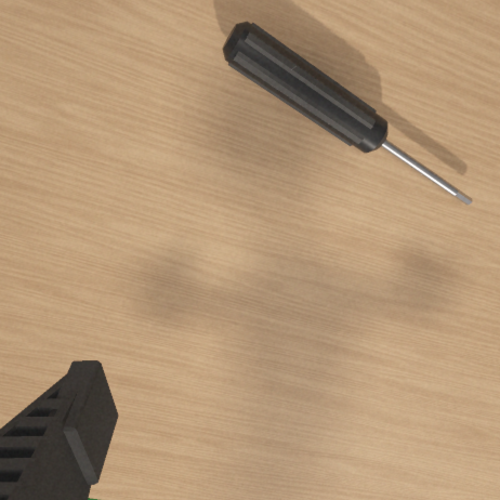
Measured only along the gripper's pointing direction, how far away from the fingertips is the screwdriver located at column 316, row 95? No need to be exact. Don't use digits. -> one hundred twenty-six millimetres
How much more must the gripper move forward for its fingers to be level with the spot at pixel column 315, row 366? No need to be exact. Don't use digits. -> one hundred forty millimetres
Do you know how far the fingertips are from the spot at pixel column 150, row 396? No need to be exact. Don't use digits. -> two hundred forty-three millimetres
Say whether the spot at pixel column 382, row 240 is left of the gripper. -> no
